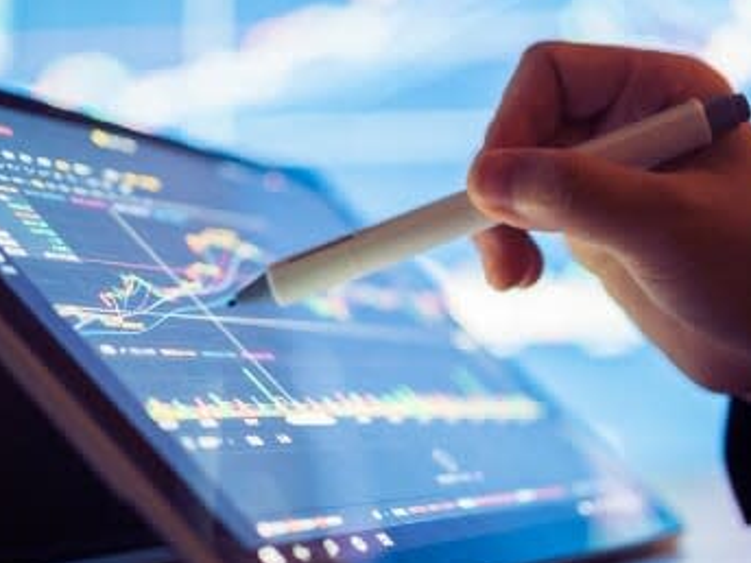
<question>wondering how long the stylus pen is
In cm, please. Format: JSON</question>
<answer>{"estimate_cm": 14.0}</answer>
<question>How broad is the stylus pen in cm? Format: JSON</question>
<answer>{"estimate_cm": 0.9}</answer>
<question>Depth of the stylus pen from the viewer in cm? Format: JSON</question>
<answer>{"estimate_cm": 54.0}</answer>
